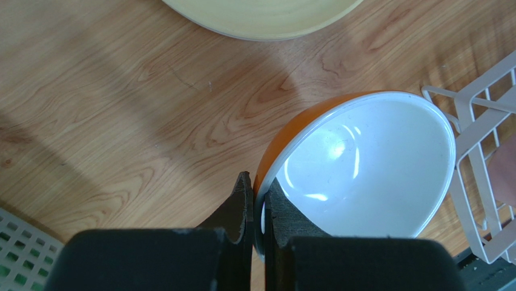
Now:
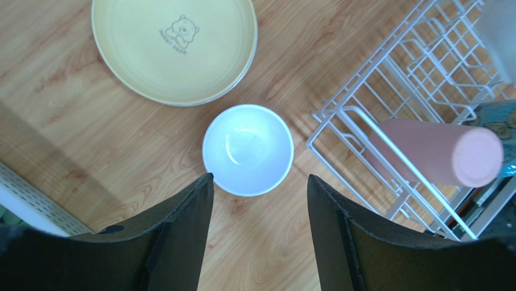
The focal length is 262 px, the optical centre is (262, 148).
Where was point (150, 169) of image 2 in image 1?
[155, 141]
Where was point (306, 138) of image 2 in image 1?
hidden
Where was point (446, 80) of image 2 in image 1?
out of view
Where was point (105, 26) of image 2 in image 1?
out of view
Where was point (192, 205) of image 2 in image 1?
on the gripper
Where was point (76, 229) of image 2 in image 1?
[12, 249]
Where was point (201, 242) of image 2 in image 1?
on the gripper
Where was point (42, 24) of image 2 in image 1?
out of view
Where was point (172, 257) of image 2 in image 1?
on the gripper
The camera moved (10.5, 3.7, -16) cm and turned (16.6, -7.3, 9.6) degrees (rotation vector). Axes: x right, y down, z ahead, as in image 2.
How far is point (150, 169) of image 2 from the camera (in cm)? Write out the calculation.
Match in image 1: (155, 141)
Lens distortion: small
With the camera's turn undone = (155, 141) rotated by (-16.6, 7.3, -9.6) degrees = (195, 232)
Shift in y = 232 - 169 = 63 px
Pixels from centre = 232 - 148 = 84 px
Depth = (focal length * move down - pixels from centre * move ahead) / shift = (262 * 3.7 - 84 * (-16)) / 63 = (969.4 - (-1344)) / 63 = 2313.4 / 63 = 36.7 cm
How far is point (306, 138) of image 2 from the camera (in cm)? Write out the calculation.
Match in image 1: hidden, so can't triangulate
Depth by eye ≈ 40.5 cm
